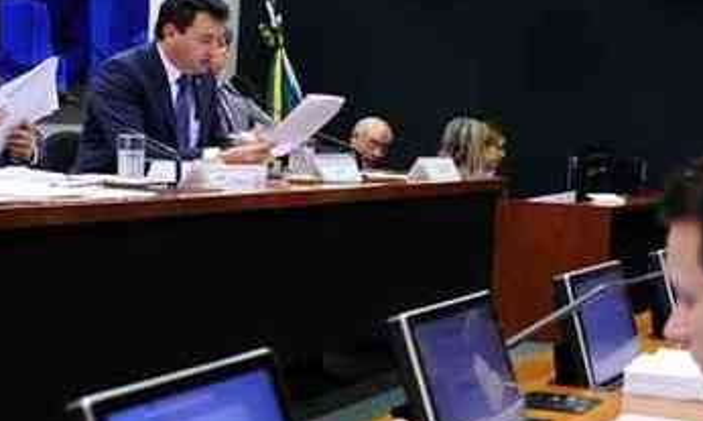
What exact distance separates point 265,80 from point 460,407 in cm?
860

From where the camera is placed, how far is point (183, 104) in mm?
5460

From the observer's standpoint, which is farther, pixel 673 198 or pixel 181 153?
pixel 181 153

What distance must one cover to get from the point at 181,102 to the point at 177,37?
30cm

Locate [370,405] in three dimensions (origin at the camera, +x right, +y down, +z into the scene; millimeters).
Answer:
(72, 719, 5806)

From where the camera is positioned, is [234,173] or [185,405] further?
[234,173]

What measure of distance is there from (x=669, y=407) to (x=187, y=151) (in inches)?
115

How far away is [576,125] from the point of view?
33.9 ft

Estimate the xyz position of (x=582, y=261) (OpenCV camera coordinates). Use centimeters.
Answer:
(107, 24, 721)

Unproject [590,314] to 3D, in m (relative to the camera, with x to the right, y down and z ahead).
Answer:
(0.49, 0.22, 3.22)

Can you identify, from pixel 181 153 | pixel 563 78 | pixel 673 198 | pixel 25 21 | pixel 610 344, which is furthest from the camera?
pixel 563 78

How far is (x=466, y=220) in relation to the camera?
6756mm

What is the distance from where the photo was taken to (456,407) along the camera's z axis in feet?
7.92

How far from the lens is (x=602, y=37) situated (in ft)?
33.6

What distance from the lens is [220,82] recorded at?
592 centimetres

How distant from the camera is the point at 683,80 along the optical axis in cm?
1005

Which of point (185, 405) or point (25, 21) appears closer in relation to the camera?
point (185, 405)

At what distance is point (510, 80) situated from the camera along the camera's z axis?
34.3 ft

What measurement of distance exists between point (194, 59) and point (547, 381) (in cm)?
247

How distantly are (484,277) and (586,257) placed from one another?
1.72ft

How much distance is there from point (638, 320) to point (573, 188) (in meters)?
3.55

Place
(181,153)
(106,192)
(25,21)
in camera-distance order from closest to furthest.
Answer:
(106,192)
(181,153)
(25,21)

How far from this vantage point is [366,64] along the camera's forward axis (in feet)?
35.2
